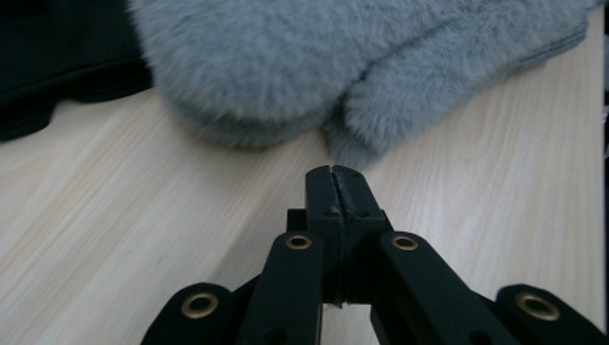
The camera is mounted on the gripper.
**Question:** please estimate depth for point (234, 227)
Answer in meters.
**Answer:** 0.128 m.

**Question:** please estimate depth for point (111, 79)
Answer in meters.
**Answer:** 0.143 m.

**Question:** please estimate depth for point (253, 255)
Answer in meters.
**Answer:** 0.124 m.

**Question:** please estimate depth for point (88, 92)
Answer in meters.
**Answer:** 0.142 m.

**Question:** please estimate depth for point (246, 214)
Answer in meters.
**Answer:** 0.131 m.

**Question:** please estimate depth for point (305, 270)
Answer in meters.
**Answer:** 0.062 m.

